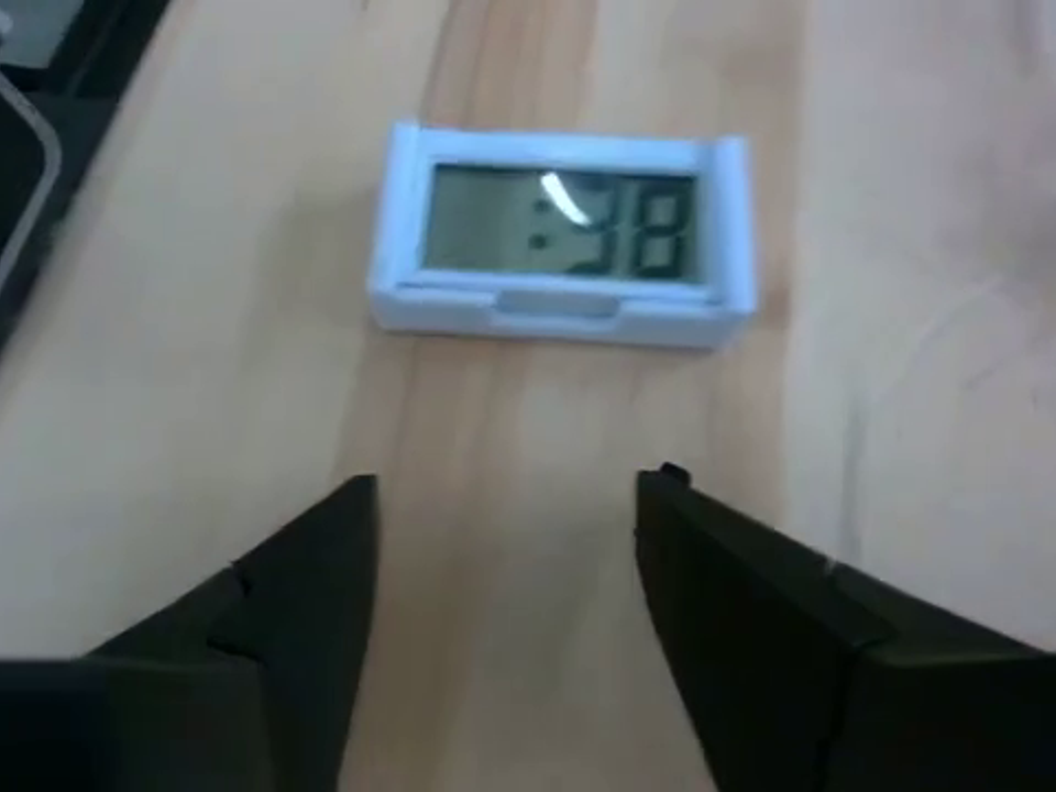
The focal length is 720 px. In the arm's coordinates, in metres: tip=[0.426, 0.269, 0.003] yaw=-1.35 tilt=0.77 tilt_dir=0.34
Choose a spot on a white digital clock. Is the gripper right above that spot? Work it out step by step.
White digital clock: at (564, 232)
Going straight down, the gripper lands at: (526, 528)
Offset right in the image: about 0.009 m
Offset up in the image: about 0.049 m
Image right, in the arm's axes = (cos(yaw), sin(yaw)) = (cos(-1.35), sin(-1.35)) = (0.219, -0.976)
Image up, in the arm's axes = (-sin(yaw), cos(yaw)) = (0.976, 0.219)
Move = offset right * image right + offset up * image up = 0.009 * (0.219, -0.976) + 0.049 * (0.976, 0.219) = (0.050, 0.002) m
Goal = tip + move = (0.426, 0.269) + (0.050, 0.002) = (0.476, 0.271) m
Distance to move = sqrt(0.050^2 + 0.002^2) = 0.050 m
Lined up (within 0.02 m)? 0.050 >= 0.02, so no
